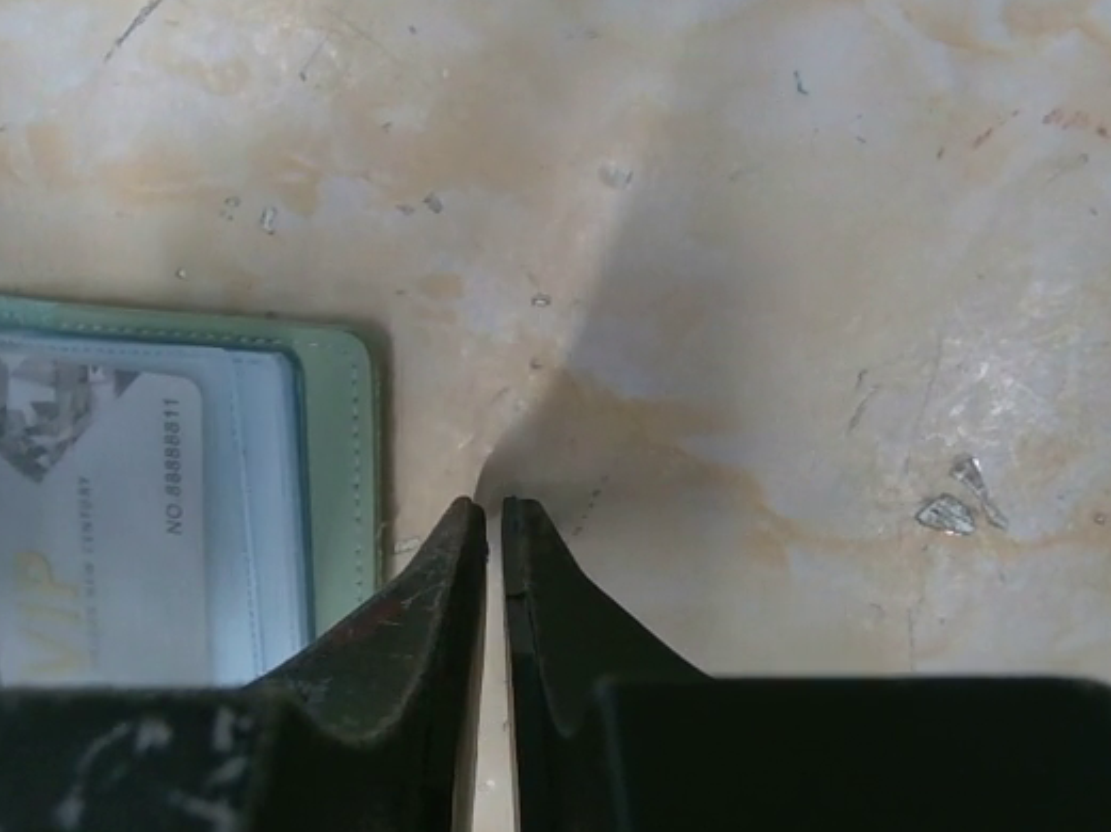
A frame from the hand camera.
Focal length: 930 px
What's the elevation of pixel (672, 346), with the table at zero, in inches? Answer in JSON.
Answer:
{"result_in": 0.0}
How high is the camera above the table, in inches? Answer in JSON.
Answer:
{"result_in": 5.4}
